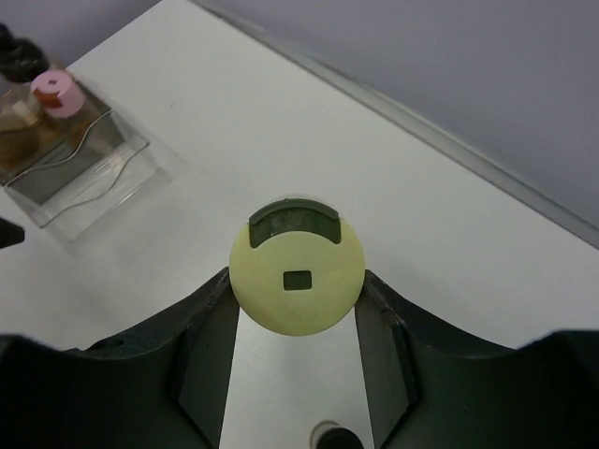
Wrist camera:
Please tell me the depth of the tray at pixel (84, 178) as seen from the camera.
Approximately 50.5cm.
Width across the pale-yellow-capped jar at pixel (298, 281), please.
About 4.8cm across.
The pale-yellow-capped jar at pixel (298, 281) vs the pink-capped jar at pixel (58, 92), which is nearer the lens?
The pale-yellow-capped jar is closer to the camera.
